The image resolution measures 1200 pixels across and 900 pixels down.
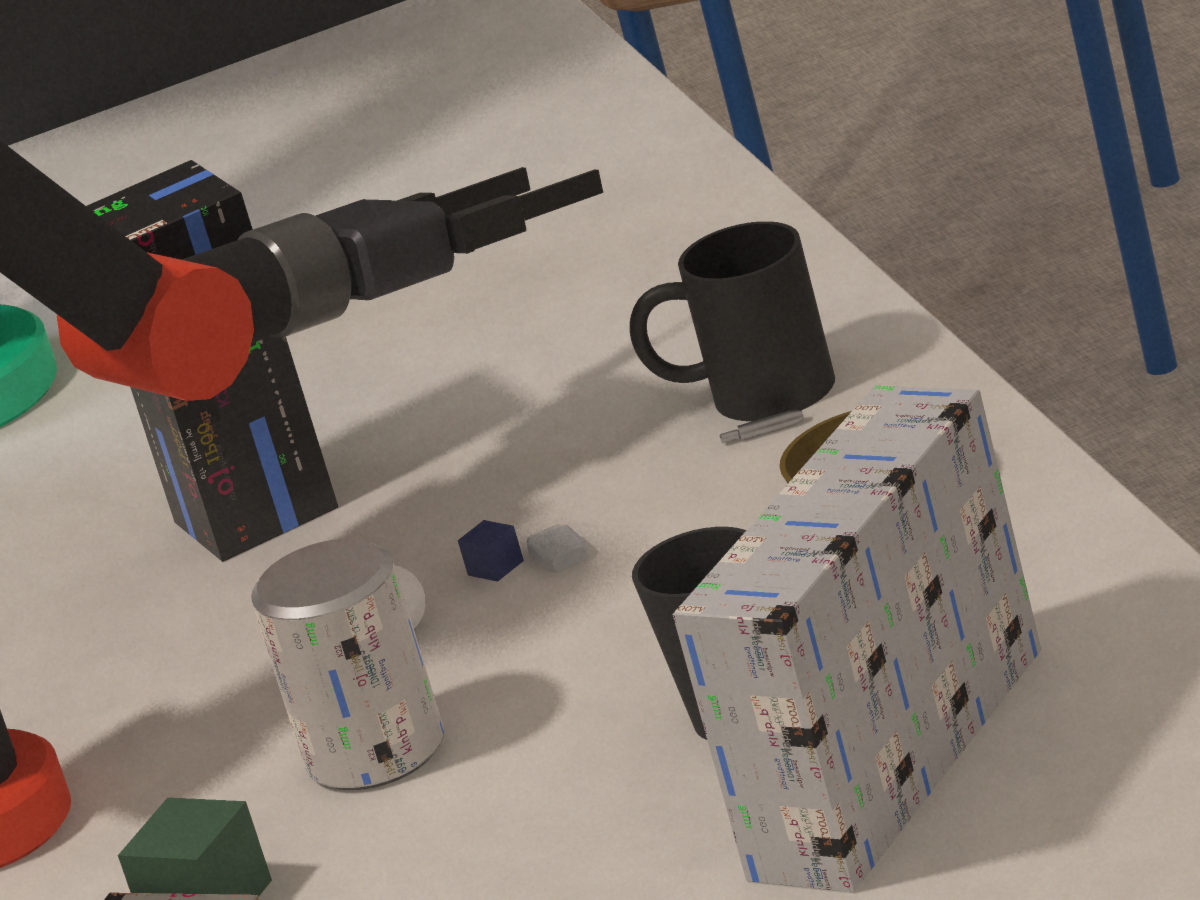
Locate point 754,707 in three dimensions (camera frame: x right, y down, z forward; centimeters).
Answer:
(7.1, 11.9, 225.4)

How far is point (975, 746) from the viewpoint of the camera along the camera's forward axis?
7.786ft

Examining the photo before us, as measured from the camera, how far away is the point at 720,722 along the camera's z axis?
7.447 feet

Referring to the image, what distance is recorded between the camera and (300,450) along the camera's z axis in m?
2.741

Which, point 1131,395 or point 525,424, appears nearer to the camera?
point 525,424

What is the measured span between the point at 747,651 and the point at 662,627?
6.74 inches

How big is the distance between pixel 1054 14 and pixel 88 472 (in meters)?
2.354

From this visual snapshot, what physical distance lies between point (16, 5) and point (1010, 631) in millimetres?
1176

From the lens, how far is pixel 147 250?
265.8cm

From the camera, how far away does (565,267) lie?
297.3 centimetres

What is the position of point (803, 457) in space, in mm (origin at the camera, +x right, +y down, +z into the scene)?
(110, 4, 2632)

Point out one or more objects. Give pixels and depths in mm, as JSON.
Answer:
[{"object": "mug", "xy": [746, 322], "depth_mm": 2702}, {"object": "plug", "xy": [557, 547], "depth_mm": 2635}]

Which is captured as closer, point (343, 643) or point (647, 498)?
point (343, 643)

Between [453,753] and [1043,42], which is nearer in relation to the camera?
[453,753]

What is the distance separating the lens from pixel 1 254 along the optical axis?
2.481 m

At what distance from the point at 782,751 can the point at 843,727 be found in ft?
0.105

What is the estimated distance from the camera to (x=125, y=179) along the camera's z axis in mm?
3267

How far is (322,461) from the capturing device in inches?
108.27
